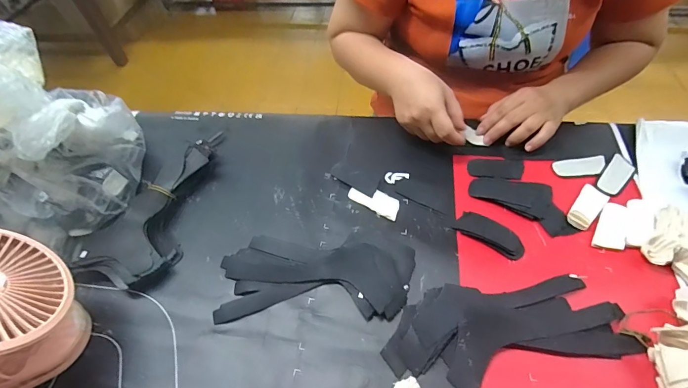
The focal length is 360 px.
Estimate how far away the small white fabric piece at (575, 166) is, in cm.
47.4
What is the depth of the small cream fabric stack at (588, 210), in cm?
43.1
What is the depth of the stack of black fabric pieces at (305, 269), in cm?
39.9
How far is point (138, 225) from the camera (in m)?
0.453
